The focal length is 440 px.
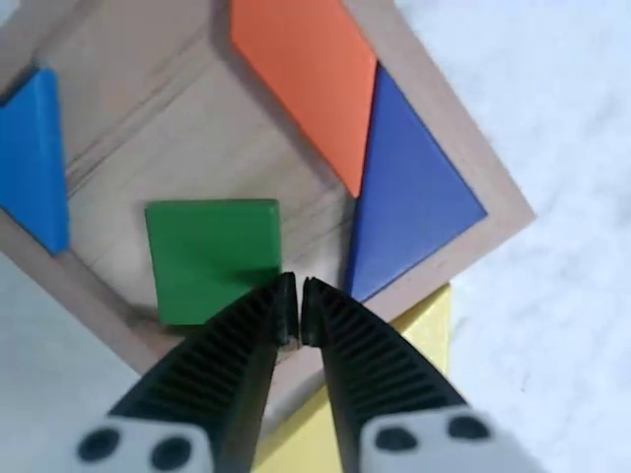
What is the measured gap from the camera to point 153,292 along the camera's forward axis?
136mm

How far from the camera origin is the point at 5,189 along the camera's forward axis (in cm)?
12.1

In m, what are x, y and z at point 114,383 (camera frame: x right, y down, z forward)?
(-0.069, 0.048, 0.147)

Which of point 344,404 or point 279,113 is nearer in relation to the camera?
point 344,404

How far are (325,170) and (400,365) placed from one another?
0.057 meters

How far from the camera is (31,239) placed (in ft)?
0.419

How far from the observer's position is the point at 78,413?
0.496ft

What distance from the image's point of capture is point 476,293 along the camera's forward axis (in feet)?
0.442

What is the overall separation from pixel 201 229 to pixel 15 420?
0.334 ft

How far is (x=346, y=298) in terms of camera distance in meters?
0.116

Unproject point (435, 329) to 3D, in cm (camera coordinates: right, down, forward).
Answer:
(3.3, 2.8, 13.3)

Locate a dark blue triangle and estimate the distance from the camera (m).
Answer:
(409, 192), 0.122 m

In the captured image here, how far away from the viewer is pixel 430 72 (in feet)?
0.371

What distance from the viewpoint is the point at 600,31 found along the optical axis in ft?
0.363

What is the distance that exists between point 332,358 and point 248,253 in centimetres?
4.3

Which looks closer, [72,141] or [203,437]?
[203,437]

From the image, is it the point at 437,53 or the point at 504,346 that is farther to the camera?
the point at 504,346

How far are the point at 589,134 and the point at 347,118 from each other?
65 mm
